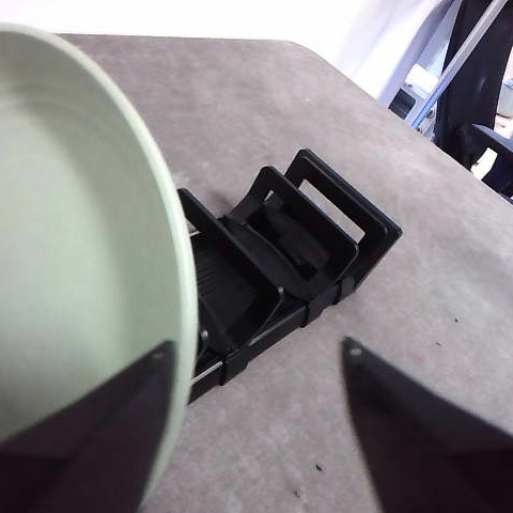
the green plate located at (37, 236) forward separation from fingertips along the gripper's axis - 7.7 centimeters.
the green plate located at (37, 236) side relative to gripper (left/right) - Left.
